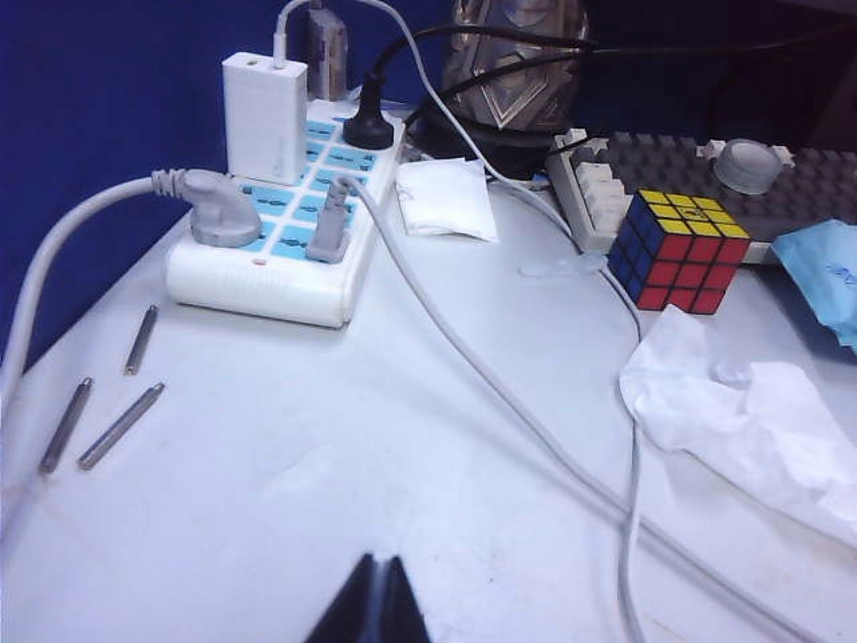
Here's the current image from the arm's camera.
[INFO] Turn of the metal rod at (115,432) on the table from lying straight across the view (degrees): 74°
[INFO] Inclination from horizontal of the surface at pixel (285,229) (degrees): 1°
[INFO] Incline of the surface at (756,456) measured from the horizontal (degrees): 0°
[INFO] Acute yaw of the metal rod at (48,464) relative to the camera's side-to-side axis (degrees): 85°
